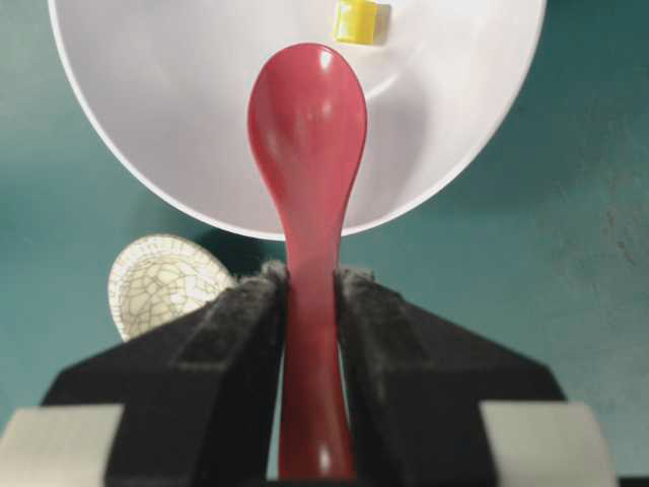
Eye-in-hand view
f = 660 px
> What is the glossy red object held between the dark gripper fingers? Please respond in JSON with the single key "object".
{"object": "spoon"}
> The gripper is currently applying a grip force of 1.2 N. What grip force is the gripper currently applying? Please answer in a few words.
1.2 N
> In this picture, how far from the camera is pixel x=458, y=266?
26.9 centimetres.
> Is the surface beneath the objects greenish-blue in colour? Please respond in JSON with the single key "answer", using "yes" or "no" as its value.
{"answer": "yes"}
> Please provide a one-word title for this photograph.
Grasping
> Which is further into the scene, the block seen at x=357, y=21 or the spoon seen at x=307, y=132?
The block.
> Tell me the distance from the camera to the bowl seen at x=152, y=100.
23.5 centimetres.
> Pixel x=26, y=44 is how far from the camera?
28.6 centimetres.
